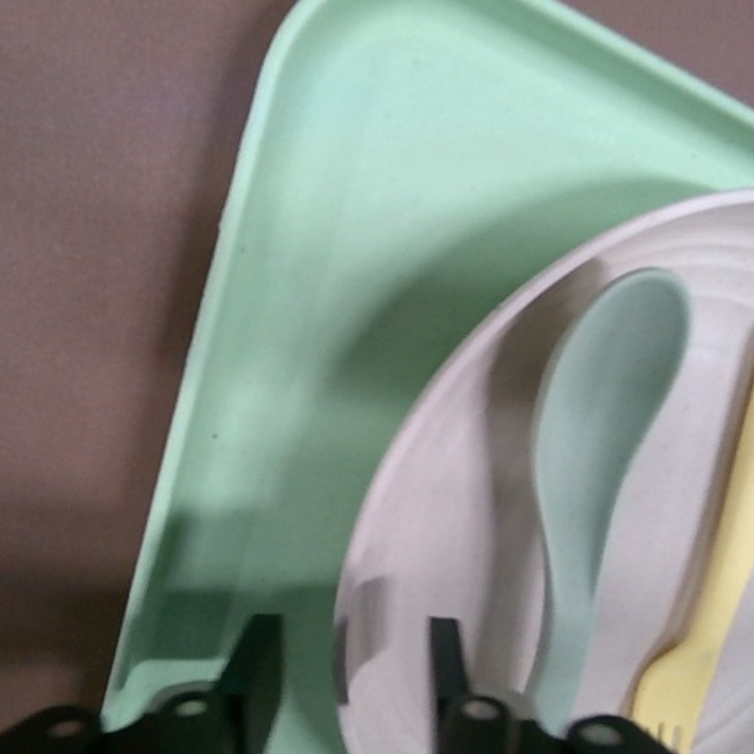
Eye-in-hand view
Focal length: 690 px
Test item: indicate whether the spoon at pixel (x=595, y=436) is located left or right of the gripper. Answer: right
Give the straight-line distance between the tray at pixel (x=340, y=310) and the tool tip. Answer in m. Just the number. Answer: 0.088
